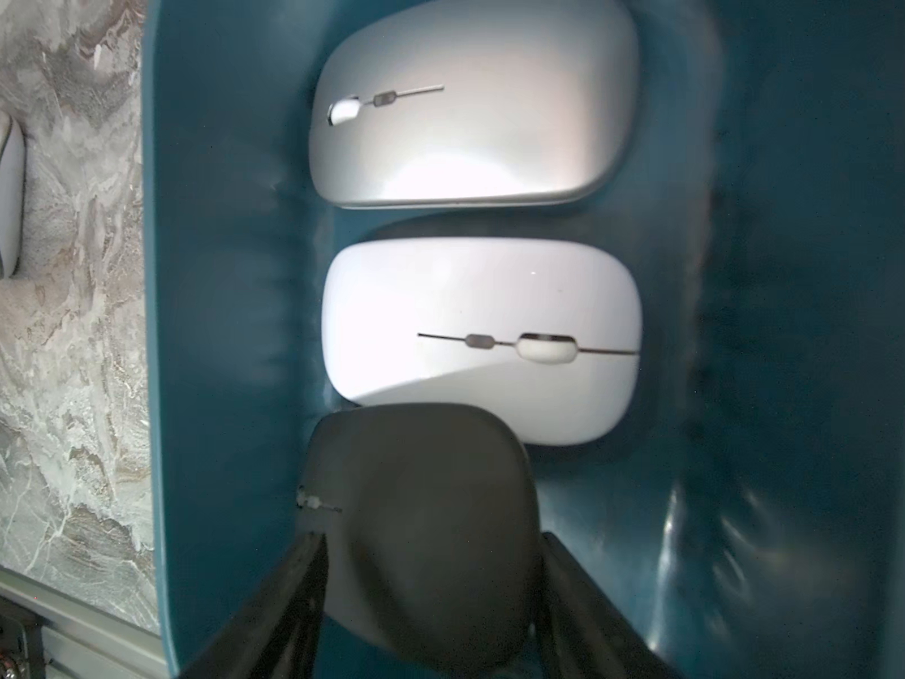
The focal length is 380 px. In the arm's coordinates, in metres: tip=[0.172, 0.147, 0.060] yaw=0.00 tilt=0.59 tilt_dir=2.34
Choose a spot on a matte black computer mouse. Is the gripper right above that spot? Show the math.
Matte black computer mouse: at (425, 482)
Spot straight below the gripper: (431, 551)
Gap right in the picture ~ -0.002 m
Gap up in the picture ~ 0.016 m
Picture right, in the arm's axes = (cos(yaw), sin(yaw)) = (cos(0.00), sin(0.00)) = (1.000, 0.000)
Picture up, in the arm's axes = (-sin(yaw), cos(yaw)) = (0.000, 1.000)
Move = gap right * picture right + gap up * picture up = -0.002 * (1.000, 0.000) + 0.016 * (0.000, 1.000) = (-0.002, 0.016) m
Target = tip + move = (0.172, 0.147) + (-0.002, 0.016) = (0.170, 0.163) m
Distance to move = sqrt((-0.002)**2 + 0.016**2) = 0.016 m
Lined up (within 0.02 m)? 0.016 < 0.02, so yes
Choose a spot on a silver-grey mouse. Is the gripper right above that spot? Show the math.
Silver-grey mouse: at (472, 111)
Spot straight below the gripper: (431, 551)
Gap right in the picture ~ 0.001 m
Gap up in the picture ~ 0.110 m
Picture right, in the arm's axes = (cos(yaw), sin(yaw)) = (cos(0.00), sin(0.00)) = (1.000, 0.000)
Picture up, in the arm's axes = (-sin(yaw), cos(yaw)) = (0.000, 1.000)
Move = gap right * picture right + gap up * picture up = 0.001 * (1.000, 0.000) + 0.110 * (0.000, 1.000) = (0.001, 0.110) m
Target = tip + move = (0.172, 0.147) + (0.001, 0.110) = (0.173, 0.257) m
Distance to move = sqrt(0.001**2 + 0.110**2) = 0.110 m
Lined up (within 0.02 m)? 0.110 >= 0.02, so no
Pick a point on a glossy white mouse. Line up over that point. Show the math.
Glossy white mouse: at (483, 329)
Spot straight below the gripper: (431, 551)
Gap right in the picture ~ 0.006 m
Gap up in the picture ~ 0.051 m
Picture right, in the arm's axes = (cos(yaw), sin(yaw)) = (cos(0.00), sin(0.00)) = (1.000, 0.000)
Picture up, in the arm's axes = (-sin(yaw), cos(yaw)) = (0.000, 1.000)
Move = gap right * picture right + gap up * picture up = 0.006 * (1.000, 0.000) + 0.051 * (0.000, 1.000) = (0.006, 0.051) m
Target = tip + move = (0.172, 0.147) + (0.006, 0.051) = (0.178, 0.198) m
Distance to move = sqrt(0.006**2 + 0.051**2) = 0.051 m
Lined up to begin with (within 0.02 m)? 0.051 >= 0.02, so no
